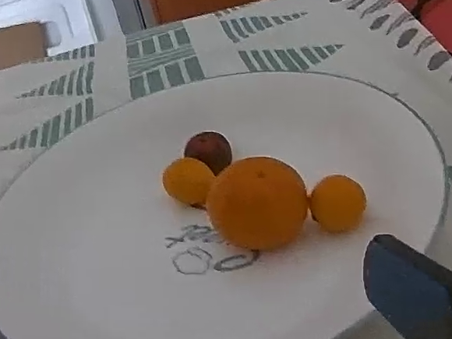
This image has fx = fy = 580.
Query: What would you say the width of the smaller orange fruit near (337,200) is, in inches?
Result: 0.9 in
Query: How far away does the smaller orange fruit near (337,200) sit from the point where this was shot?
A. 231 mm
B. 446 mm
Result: A
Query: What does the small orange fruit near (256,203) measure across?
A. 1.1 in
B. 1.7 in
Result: B
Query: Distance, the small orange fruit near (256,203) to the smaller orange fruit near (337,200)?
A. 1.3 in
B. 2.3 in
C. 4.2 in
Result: A
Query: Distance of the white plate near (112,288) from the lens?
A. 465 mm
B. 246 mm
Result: B
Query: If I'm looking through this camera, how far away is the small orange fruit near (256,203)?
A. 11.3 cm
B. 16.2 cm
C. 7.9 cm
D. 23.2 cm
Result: D
